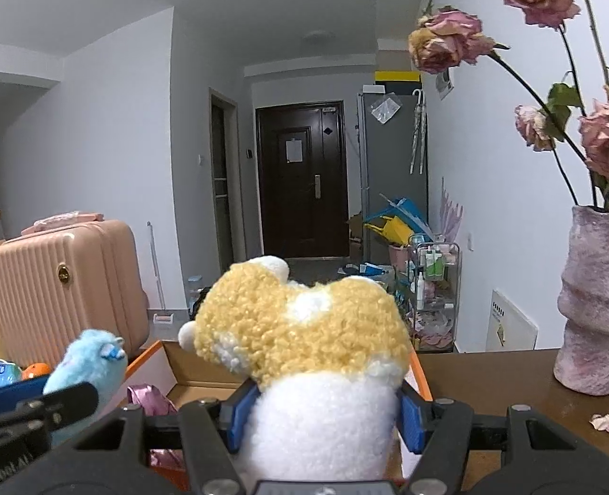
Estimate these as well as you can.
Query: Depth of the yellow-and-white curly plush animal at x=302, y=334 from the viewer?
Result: about 4.8 inches
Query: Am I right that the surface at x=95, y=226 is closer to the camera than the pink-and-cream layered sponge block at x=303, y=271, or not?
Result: not in view
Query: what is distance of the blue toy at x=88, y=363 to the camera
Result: about 6.5 inches
